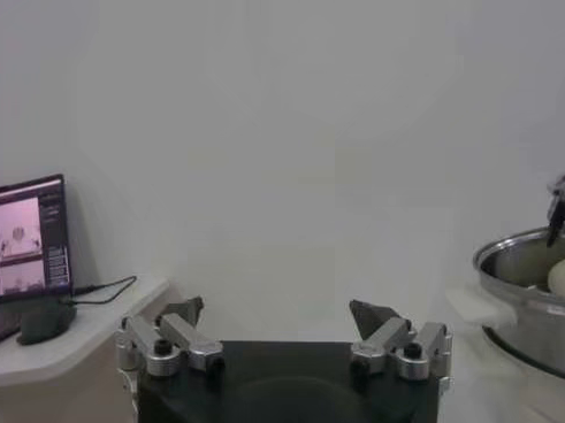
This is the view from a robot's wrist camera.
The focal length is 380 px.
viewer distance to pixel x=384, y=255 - 28.3 inches.
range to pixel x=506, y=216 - 26.9 inches.
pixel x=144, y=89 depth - 29.4 inches.
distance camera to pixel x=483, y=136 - 26.5 inches.
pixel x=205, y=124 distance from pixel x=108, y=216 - 11.3 inches.
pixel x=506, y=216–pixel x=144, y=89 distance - 28.5 inches.
